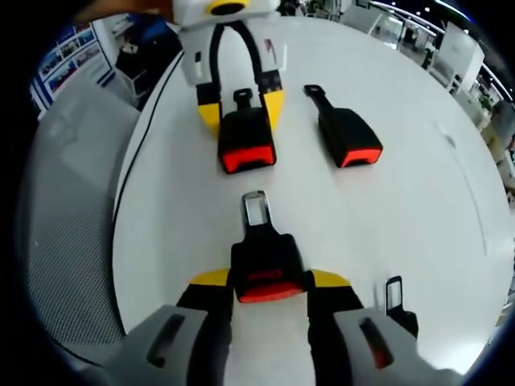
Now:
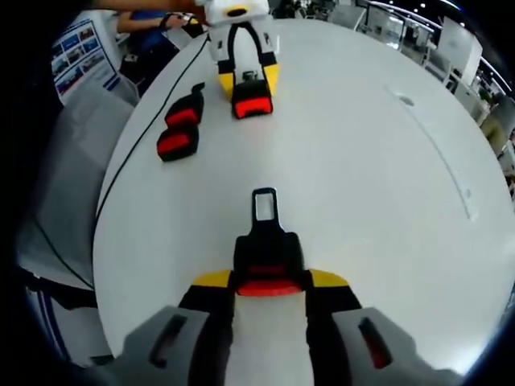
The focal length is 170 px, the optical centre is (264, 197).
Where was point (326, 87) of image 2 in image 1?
[398, 125]
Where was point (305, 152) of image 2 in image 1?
[406, 222]
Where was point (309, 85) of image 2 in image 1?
[384, 120]
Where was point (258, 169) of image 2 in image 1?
[373, 247]
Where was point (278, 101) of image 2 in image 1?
hidden
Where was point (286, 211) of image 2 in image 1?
[396, 290]
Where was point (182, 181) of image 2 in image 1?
hidden
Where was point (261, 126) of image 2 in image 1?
[362, 183]
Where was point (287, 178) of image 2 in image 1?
[396, 255]
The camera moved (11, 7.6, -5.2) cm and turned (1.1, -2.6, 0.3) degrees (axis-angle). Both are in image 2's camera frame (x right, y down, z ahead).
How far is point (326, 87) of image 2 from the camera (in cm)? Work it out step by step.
Match in image 1: (398, 125)
Lens distortion: too large to triangulate
Estimated depth ≈ 22.9 cm
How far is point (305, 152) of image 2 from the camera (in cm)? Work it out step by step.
Match in image 1: (406, 222)
Lens distortion: too large to triangulate
Estimated depth ≈ 17.5 cm
